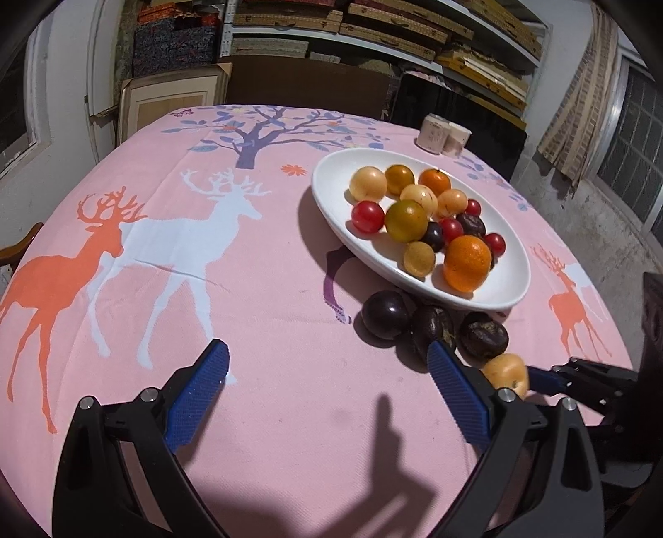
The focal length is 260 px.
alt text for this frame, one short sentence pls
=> A robot gripper faces a plate of colorful fruit on a pink deer-print tablecloth.
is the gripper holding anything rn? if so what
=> Nothing between the jaws
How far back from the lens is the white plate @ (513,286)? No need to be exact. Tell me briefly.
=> Maybe 20 cm.
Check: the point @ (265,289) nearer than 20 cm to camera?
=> Yes
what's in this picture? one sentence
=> A gripper with blue textured pads is over a table with a pink deer-and-tree cloth, where a white oval plate holds assorted round fruits and a few more lie beside it, with loaded shelves in the background.
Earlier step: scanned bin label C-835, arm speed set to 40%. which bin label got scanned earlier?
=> C-835
